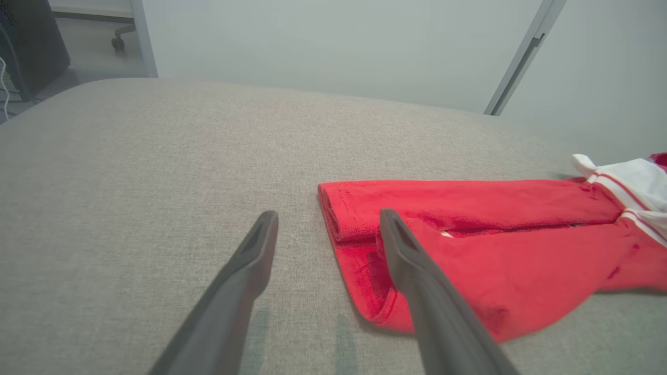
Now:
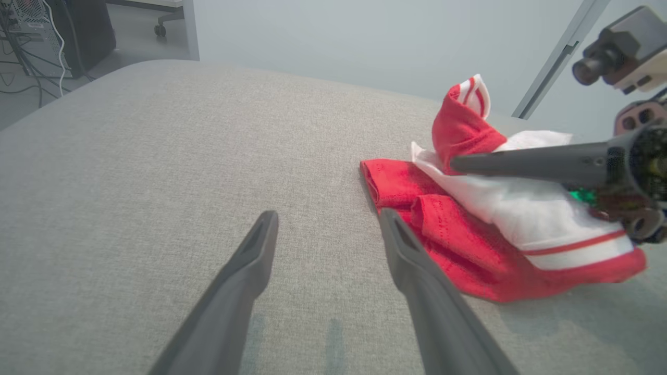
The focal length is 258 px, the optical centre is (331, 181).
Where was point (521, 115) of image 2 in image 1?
[493, 112]
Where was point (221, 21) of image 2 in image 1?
[176, 32]
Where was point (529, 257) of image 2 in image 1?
moved
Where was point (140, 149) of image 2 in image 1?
[68, 198]
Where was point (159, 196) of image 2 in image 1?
[88, 261]
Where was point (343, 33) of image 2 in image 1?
[309, 38]
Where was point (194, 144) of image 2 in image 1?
[135, 184]
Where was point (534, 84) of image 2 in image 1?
[505, 79]
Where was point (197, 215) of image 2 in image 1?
[136, 282]
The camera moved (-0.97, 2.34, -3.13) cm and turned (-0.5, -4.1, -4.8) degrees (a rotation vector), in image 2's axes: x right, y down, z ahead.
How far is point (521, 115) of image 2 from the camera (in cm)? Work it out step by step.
In image 1: (493, 112)
Lens distortion: small
Without the rotation = (493, 112) rotated by (0.5, 4.1, 4.8) degrees = (526, 121)
Disparity in y = 121 - 115 = 6 px, too small to triangulate
Depth: about 78.1 cm
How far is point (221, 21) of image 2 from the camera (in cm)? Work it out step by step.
In image 1: (176, 32)
Lens distortion: small
Without the rotation = (176, 32) rotated by (0.5, 4.1, 4.8) degrees = (212, 23)
Disparity in x = 212 - 221 = -9 px, too small to triangulate
Depth: about 64.8 cm
